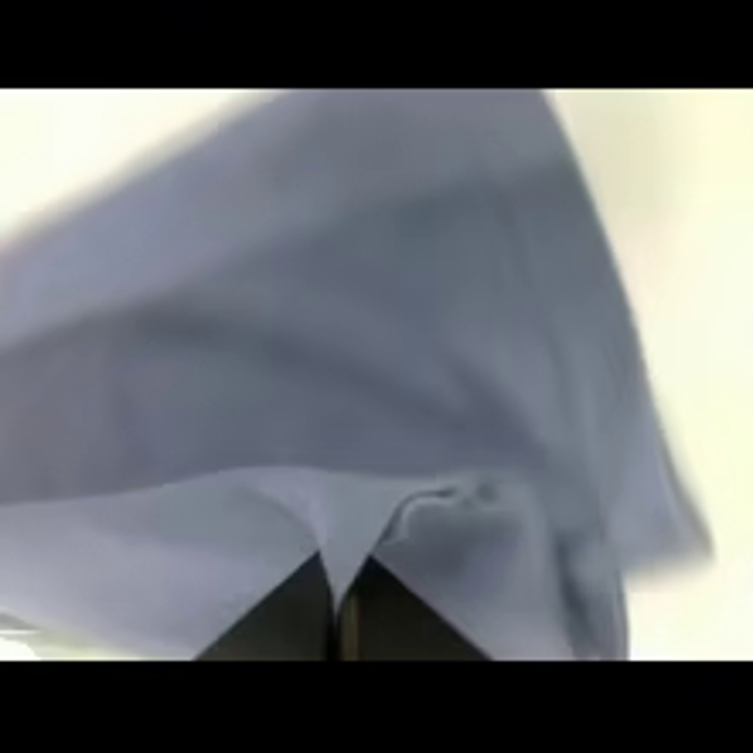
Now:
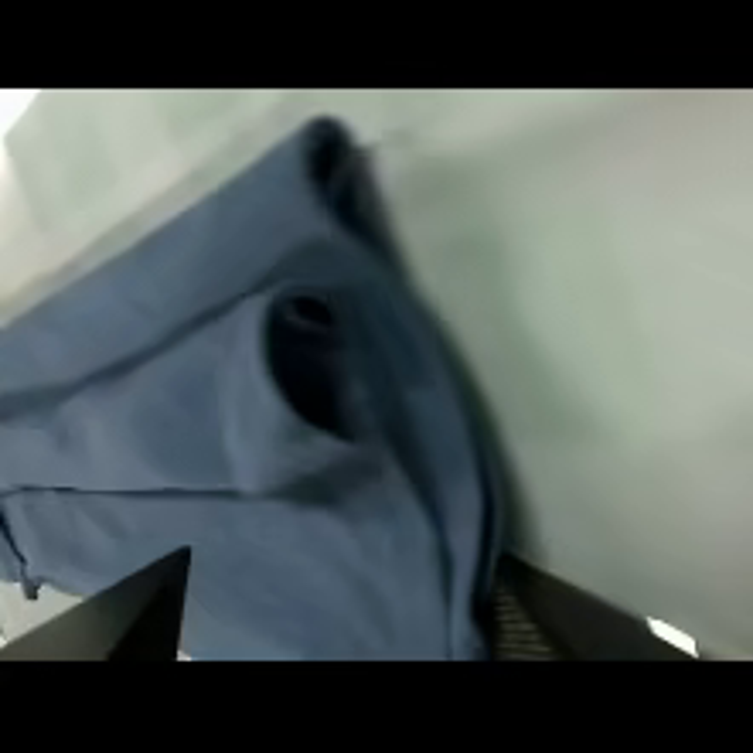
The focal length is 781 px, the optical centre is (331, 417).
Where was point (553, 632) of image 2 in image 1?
on the gripper
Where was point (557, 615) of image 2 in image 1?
on the gripper
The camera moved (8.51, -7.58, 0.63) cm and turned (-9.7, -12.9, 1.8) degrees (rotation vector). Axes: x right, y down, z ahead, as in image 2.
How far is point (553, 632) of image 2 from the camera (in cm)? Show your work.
In image 1: it moves with the camera, so can't triangulate
Depth by eye ≈ 15.3 cm
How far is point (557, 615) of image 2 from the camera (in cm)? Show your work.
In image 1: it moves with the camera, so can't triangulate
Depth by eye ≈ 15.4 cm
